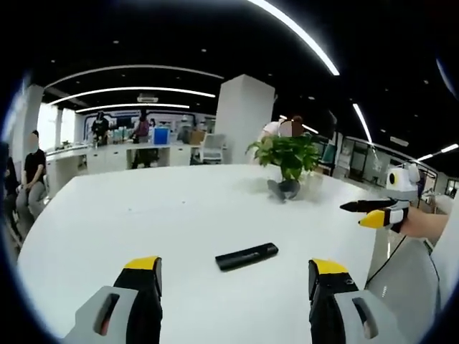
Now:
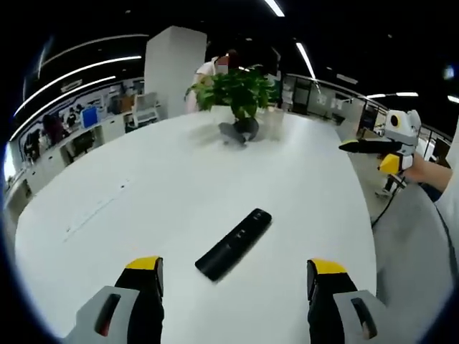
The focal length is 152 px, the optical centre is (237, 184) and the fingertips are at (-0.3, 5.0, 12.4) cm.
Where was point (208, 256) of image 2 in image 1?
[226, 257]
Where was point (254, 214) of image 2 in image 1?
[267, 246]
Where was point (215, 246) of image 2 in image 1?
[233, 253]
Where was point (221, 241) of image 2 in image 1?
[238, 252]
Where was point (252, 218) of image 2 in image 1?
[265, 247]
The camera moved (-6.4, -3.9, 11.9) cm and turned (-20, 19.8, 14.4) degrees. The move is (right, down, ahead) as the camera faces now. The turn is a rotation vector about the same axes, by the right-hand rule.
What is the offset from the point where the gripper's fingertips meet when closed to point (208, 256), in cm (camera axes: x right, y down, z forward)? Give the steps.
Same point in image 1: (226, 257)
Lens distortion: small
With the camera's turn undone = (226, 257) rotated by (20, -19.8, -14.4) degrees = (186, 209)
Parallax in y = 209 − 256 = -47 px
Pixels from centre = 209 − 184 = 25 px
Depth = (focal length × move down − pixels from centre × move ahead) ÷ parallax = (152 × (-3.9) − 25 × 11.9) ÷ (-47) = (-592.8 − 297.5) ÷ (-47) = -890.3 ÷ (-47) = 18.9 cm
Right of the camera ≈ -4.1 cm
Down from the camera ≈ 9.8 cm
Offset = (right, down, depth) − fingertips = (-4.1, 9.8, 18.9) − (-0.3, 5.0, 12.4) = (-3.8, 4.8, 6.5) cm
Is that point where the fingertips would close? no
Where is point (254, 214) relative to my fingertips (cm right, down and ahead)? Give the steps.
Same point in image 1: (267, 246)
Lens distortion: too large to triangulate
Estimated depth ≈ 25.6 cm
Right of the camera = (x − centre x) × depth ÷ focal length = (254 − 237) × 25.6 ÷ 152 = 2.9 cm
Down from the camera = (y − centre y) × depth ÷ focal length = (214 − 184) × 25.6 ÷ 152 = 5.1 cm
Offset = (right, down, depth) − fingertips = (2.9, 5.1, 25.6) − (-0.3, 5.0, 12.4) = (3.2, 0.1, 13.2) cm
Is that point where the fingertips would close? no
